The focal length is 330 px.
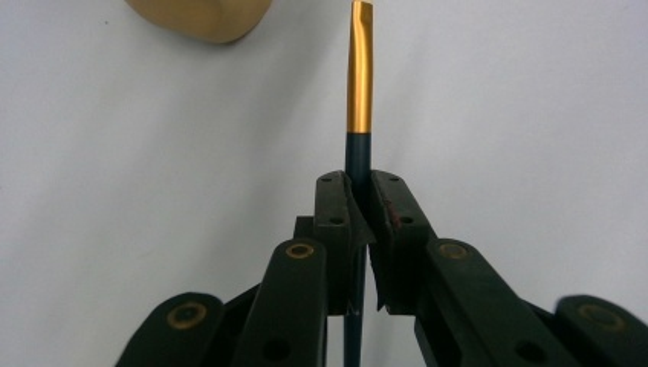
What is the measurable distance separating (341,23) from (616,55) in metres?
0.126

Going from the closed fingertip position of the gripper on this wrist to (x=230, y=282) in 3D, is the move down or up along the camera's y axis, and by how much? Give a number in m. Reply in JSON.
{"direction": "down", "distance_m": 0.036}

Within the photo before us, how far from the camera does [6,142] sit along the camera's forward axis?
143mm

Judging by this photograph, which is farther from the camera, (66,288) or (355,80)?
(66,288)

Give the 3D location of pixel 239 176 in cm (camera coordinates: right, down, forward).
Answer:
(-3.8, -0.3, 14.6)

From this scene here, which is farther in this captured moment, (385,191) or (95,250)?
(95,250)

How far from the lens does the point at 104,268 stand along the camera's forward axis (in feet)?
0.475

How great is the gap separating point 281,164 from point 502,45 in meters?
0.112

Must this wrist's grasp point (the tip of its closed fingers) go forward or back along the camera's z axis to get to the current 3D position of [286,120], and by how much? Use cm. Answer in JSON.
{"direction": "forward", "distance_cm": 3.2}

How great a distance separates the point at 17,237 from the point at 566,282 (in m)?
0.246

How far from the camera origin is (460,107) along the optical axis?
0.486 feet

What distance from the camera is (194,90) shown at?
144 mm

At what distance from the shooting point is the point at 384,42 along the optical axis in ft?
0.479

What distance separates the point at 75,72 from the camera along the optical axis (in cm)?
14.3

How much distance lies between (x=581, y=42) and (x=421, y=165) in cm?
9.2

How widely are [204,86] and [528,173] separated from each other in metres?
0.150

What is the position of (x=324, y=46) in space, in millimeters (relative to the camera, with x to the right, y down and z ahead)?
(0, -60, 145)

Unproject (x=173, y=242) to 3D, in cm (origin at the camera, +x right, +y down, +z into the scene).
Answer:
(-6.7, 2.6, 14.6)

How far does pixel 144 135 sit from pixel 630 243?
0.225m

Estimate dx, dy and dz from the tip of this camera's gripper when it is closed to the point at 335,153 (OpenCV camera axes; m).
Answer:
(-0.005, -0.021, 0.033)

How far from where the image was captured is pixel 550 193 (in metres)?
0.150

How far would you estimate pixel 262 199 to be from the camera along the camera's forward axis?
0.480 ft

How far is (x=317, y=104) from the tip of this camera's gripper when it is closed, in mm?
55

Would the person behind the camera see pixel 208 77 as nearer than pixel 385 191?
No

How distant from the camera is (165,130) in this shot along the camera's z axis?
144 mm
